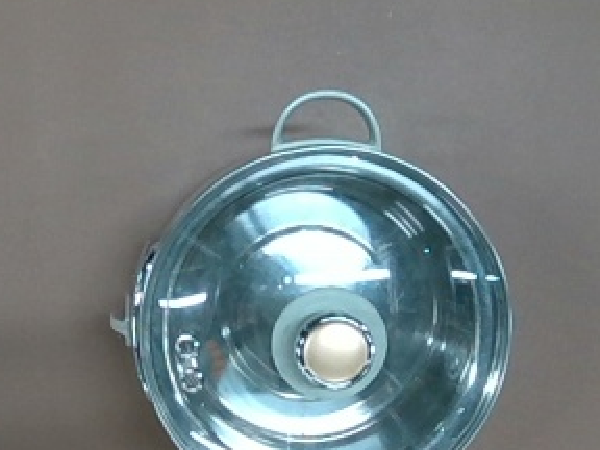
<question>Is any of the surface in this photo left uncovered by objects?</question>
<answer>Yes, much of it.</answer>
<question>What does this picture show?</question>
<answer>A round pot-like vessel with a clear lid, a gold-coloured knob and a looped handle sits on a plain brownish-grey surface.</answer>
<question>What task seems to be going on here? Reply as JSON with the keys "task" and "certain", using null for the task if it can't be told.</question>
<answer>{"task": null, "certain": false}</answer>
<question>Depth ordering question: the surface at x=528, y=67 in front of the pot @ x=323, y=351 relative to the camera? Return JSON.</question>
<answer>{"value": false}</answer>
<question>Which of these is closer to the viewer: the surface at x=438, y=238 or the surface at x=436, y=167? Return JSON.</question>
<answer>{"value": "surface at x=438, y=238"}</answer>
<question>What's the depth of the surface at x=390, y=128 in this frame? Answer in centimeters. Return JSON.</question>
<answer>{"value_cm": 65.2}</answer>
